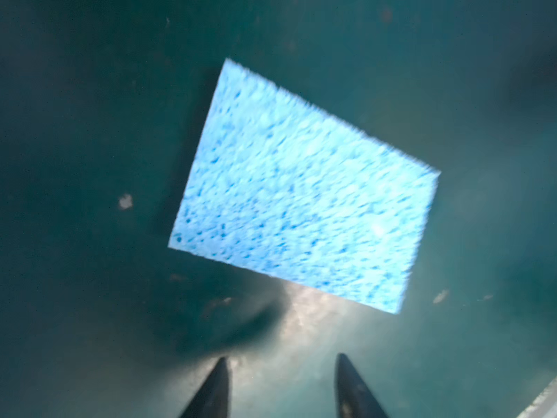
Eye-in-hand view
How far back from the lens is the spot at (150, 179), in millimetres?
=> 104 millimetres from the camera.
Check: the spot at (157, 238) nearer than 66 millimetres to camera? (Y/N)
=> N
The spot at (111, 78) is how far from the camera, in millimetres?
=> I'd say 101 millimetres.
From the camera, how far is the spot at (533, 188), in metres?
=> The depth is 0.163 metres.
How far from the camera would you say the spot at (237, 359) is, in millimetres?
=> 112 millimetres from the camera.
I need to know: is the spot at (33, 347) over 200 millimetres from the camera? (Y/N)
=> N
